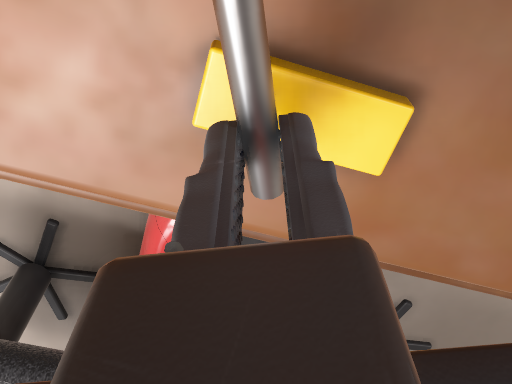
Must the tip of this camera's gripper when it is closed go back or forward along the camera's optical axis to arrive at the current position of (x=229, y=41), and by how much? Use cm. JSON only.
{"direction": "back", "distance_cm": 3.7}

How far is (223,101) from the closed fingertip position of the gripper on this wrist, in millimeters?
35

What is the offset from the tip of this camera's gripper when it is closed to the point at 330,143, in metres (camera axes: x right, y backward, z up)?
(0.031, -0.036, 0.002)

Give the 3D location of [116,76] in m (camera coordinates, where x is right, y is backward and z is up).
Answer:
(-0.061, -0.202, 0.051)

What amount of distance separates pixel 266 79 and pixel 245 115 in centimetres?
1.4

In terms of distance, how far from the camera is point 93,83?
0.668 feet

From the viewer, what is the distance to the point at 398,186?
0.233 meters

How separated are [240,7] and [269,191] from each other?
7.1cm

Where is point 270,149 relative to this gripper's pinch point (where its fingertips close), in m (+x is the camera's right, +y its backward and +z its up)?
(0.003, 0.008, -0.005)

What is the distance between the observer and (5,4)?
0.610 ft

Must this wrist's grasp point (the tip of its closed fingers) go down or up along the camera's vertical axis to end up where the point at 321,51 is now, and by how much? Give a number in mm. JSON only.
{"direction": "up", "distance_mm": 40}

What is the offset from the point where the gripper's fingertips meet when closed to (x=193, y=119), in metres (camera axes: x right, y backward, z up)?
(-0.029, -0.031, 0.012)

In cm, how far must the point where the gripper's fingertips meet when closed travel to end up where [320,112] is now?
4.1

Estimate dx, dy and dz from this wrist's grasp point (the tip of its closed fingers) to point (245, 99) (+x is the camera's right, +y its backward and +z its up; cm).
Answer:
(-0.5, 2.4, 0.9)

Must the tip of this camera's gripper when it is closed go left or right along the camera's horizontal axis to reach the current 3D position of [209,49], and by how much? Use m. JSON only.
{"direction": "left", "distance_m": 0.021}

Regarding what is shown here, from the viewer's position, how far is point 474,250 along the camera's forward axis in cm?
25.5

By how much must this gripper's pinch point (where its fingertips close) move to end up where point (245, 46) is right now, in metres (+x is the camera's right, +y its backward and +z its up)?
(-0.005, 0.037, 0.022)

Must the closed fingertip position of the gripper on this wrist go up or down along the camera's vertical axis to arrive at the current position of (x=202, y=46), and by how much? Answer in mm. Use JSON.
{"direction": "up", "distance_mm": 42}

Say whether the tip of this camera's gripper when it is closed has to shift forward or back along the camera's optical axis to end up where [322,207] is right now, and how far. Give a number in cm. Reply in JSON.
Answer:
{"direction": "back", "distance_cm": 5.8}
